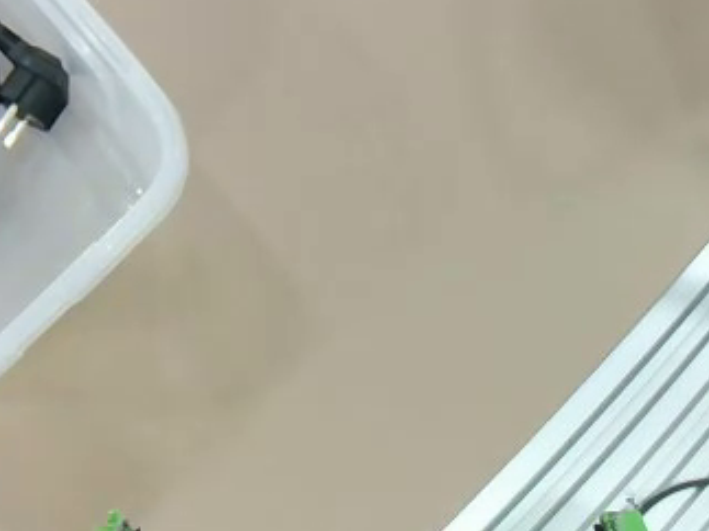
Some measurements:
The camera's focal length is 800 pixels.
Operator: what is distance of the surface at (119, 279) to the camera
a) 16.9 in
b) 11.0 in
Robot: a
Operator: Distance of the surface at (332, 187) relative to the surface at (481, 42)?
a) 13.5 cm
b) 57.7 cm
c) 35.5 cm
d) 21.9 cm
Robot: a
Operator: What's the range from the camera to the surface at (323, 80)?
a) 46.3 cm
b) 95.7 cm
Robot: a
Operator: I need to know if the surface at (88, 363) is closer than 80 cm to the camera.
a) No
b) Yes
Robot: b
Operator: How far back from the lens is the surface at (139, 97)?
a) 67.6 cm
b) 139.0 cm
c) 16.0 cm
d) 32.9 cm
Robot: d
